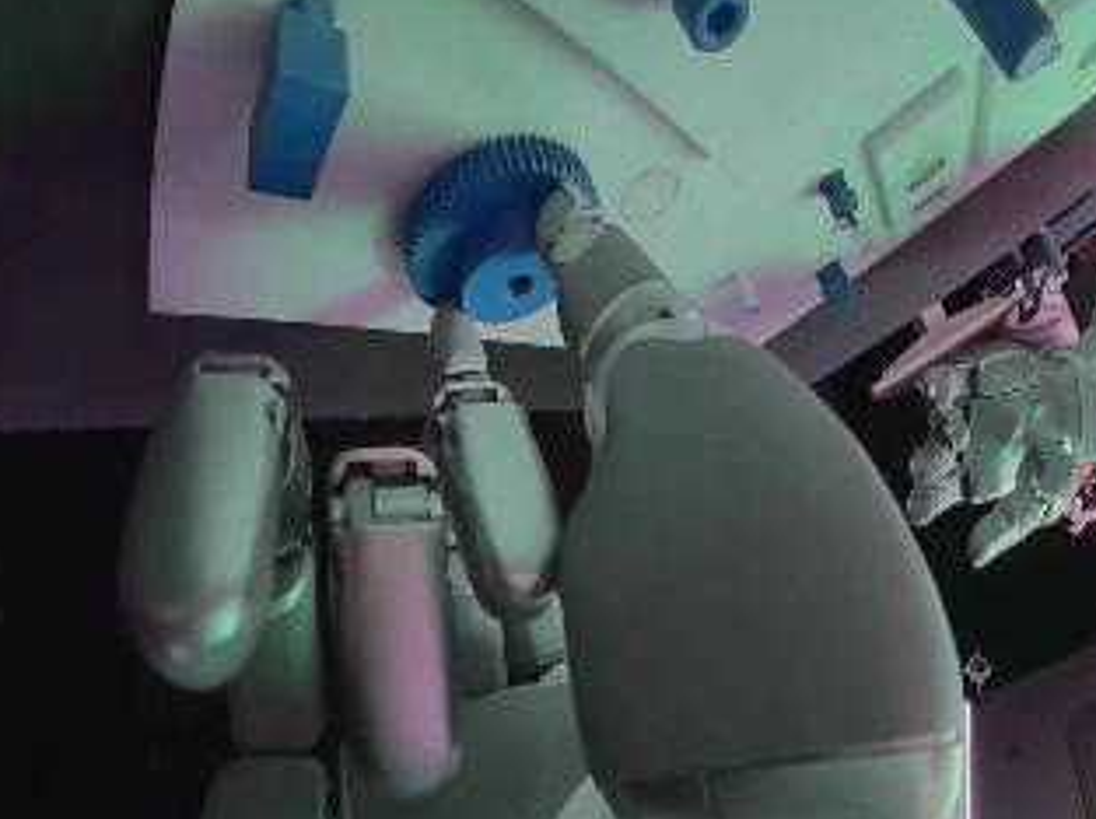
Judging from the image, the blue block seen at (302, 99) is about 30mm long.
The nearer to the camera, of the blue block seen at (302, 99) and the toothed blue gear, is the blue block.
